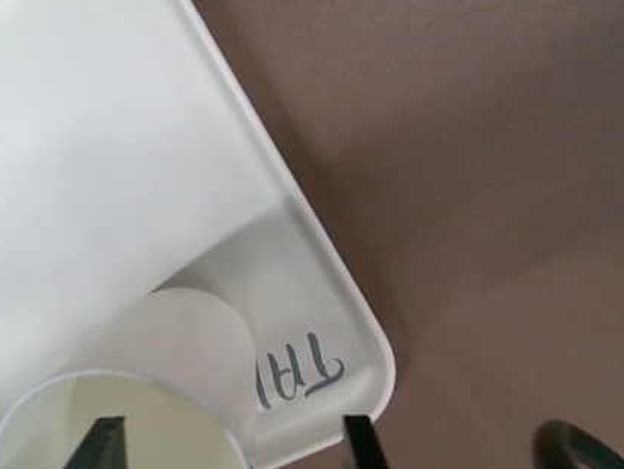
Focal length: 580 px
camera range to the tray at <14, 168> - 219 mm
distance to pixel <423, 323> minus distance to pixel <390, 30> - 32 mm
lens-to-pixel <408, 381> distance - 244 mm
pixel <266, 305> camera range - 232 mm
